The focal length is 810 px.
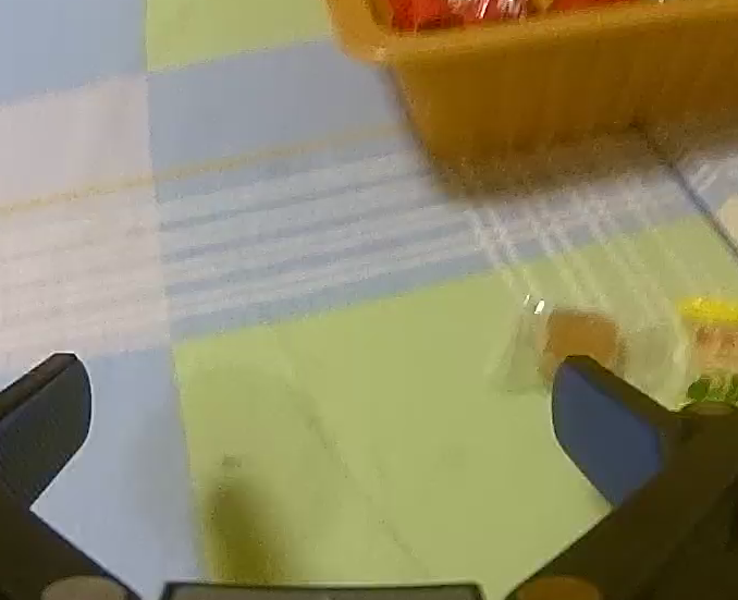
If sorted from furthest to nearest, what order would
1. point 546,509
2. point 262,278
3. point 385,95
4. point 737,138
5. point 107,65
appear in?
point 107,65 > point 385,95 > point 737,138 > point 262,278 > point 546,509

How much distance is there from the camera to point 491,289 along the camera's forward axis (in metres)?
0.24

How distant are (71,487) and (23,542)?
0.466ft

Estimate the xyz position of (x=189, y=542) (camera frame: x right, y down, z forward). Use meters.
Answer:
(-0.043, 0.061, 0.192)

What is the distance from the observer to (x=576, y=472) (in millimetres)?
200

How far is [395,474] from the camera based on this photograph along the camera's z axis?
20.3 centimetres

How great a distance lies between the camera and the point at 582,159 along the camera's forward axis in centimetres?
27.7

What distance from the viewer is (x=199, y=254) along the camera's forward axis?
10.10 inches

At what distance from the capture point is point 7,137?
302mm

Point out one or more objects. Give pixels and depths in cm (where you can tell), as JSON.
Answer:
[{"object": "orange tray", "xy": [617, 87], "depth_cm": 25.9}, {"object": "clear-wrapped brown candy", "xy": [579, 338]}, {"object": "yellow packet", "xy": [724, 350], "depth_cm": 20.7}]

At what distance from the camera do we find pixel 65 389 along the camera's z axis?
0.13 m

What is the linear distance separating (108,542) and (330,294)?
9.8 centimetres

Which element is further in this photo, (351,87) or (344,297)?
(351,87)

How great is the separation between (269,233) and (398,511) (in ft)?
0.35

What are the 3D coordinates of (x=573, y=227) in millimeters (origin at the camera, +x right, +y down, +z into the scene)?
(66, -22, 256)

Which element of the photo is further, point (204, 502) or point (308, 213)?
point (308, 213)

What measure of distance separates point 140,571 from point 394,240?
0.13m

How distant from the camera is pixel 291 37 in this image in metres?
0.34
